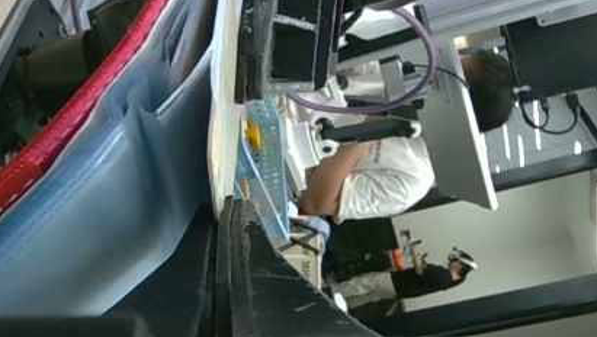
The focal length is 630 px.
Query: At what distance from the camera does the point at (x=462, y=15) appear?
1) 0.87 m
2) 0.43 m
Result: 1)
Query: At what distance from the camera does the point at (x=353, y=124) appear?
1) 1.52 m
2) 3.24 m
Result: 1)
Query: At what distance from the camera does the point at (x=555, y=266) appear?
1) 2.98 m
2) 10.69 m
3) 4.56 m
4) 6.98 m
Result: 3)
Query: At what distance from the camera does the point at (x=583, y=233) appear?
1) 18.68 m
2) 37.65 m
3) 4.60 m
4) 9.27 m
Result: 3)
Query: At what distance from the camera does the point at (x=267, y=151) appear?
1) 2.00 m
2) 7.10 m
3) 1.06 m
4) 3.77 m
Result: 3)
